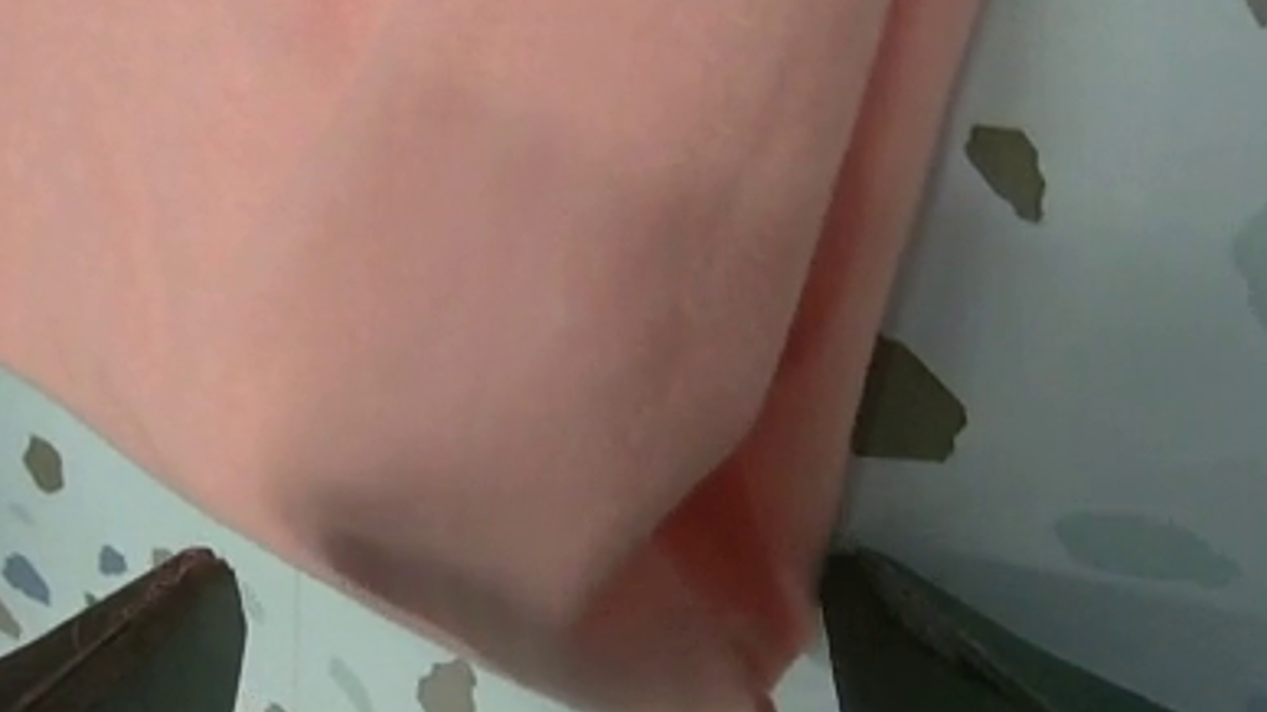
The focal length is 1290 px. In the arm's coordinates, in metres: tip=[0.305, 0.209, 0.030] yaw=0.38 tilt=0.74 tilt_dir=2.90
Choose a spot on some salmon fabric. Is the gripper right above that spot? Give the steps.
Salmon fabric: at (390, 47)
Spot straight below the gripper: (636, 493)
Offset right in the image ≈ -0.018 m
Offset up in the image ≈ 0.057 m
Image right, in the arm's axes = (cos(yaw), sin(yaw)) = (cos(0.38), sin(0.38)) = (0.929, 0.371)
Image up, in the arm's axes = (-sin(yaw), cos(yaw)) = (-0.371, 0.929)
Move = offset right · image right + offset up · image up = -0.018 · (0.929, 0.371) + 0.057 · (-0.371, 0.929) = (-0.038, 0.046) m
Target = tip + move = (0.305, 0.209) + (-0.038, 0.046) = (0.267, 0.255) m
Distance to move = √((-0.038)² + 0.046²) = 0.060 m
Lined up (within 0.02 m)? 0.060 ≥ 0.02, so no
